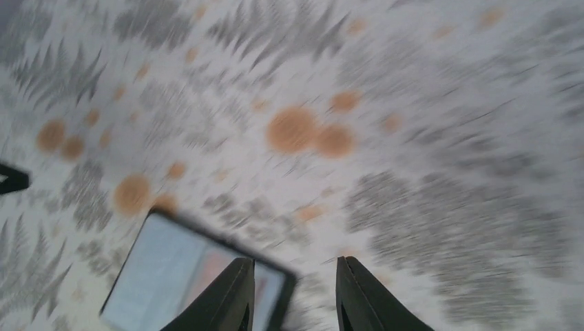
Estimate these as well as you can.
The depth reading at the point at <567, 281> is 19 cm.
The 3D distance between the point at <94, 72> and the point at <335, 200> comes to 33 cm.
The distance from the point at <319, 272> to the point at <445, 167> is 13 cm.
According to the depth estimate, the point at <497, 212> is 21 cm from the camera.
